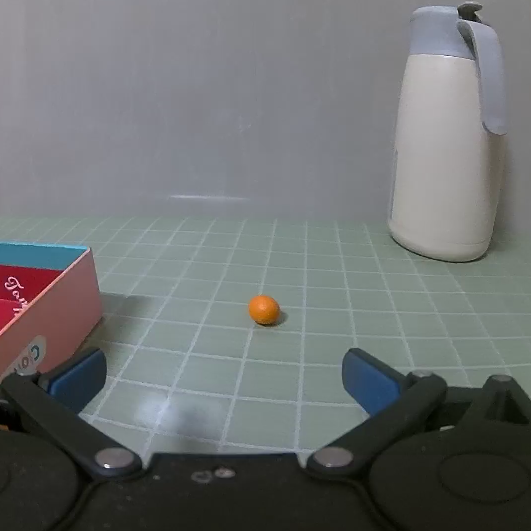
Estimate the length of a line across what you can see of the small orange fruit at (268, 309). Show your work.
Actual span ≈ 2.2 cm
Edges: (249, 309), (279, 309)
Span in the image = 279 − 249 = 30 px
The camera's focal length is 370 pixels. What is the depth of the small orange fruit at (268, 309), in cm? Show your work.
Depth = focal length × actual span ÷ span in the image = 370 × 2.2 ÷ 30 = 27.1 cm
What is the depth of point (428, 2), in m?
0.328
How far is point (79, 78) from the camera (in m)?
0.479
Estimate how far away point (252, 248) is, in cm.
38.9
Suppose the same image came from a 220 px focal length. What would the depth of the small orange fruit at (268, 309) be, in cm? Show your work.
Depth = focal length × actual span ÷ span in the image = 220 × 2.2 ÷ 30 = 16.1 cm
